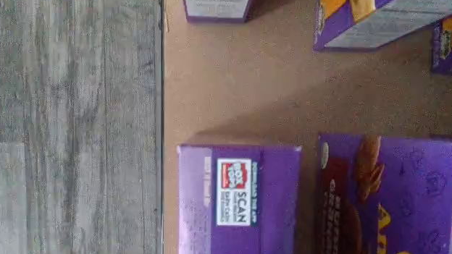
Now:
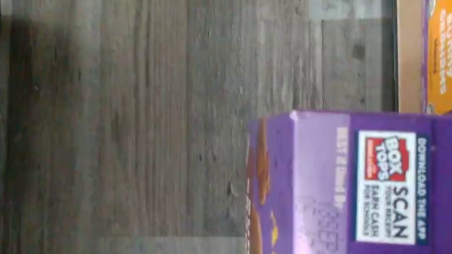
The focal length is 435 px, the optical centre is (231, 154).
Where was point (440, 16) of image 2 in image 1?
out of view
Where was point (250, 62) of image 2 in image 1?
out of view
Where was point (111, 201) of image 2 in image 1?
out of view
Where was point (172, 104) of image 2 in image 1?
out of view
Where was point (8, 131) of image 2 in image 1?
out of view
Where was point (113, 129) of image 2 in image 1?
out of view
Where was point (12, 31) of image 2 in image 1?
out of view
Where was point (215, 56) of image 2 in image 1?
out of view
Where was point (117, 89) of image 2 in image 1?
out of view
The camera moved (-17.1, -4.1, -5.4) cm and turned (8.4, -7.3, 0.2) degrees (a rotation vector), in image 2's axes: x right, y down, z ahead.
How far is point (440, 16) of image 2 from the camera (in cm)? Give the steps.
Same point in image 1: out of view, so can't triangulate
Depth ≈ 37.6 cm
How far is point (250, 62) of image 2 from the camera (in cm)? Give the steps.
Same point in image 1: out of view, so can't triangulate
Depth ≈ 50.9 cm
